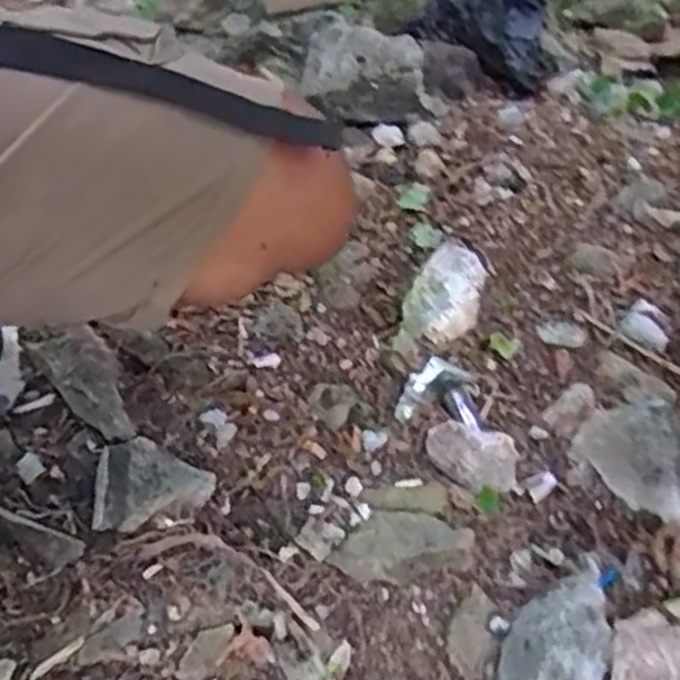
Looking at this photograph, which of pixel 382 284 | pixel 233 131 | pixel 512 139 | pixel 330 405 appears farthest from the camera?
pixel 512 139

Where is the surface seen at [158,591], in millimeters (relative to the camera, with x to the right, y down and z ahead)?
(-129, 180, 564)

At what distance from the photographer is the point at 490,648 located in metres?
0.549

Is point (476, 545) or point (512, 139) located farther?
point (512, 139)

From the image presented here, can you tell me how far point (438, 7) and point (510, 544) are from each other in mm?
605

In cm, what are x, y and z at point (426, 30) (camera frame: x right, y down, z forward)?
(9.7, -34.7, 91.0)

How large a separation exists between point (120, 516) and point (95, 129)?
0.280 m

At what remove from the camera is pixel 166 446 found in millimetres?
633

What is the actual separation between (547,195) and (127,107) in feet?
1.683

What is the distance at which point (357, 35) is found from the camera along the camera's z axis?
2.836 feet

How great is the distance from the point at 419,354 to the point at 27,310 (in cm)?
33.8

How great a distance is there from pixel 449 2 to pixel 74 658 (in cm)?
74.5

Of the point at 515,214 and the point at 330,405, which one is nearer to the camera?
the point at 330,405

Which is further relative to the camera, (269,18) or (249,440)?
(269,18)

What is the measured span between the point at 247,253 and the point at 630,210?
0.475 meters

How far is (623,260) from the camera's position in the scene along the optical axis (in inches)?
29.99

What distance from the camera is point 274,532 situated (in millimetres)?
604

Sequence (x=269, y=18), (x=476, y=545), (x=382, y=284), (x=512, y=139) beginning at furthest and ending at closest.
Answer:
(x=269, y=18) → (x=512, y=139) → (x=382, y=284) → (x=476, y=545)

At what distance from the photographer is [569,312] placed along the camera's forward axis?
0.733 metres

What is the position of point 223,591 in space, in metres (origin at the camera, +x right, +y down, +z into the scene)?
(-0.083, 0.180, 0.566)

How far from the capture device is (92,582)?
1.835 feet

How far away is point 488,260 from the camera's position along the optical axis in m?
0.754

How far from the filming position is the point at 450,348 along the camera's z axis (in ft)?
2.277
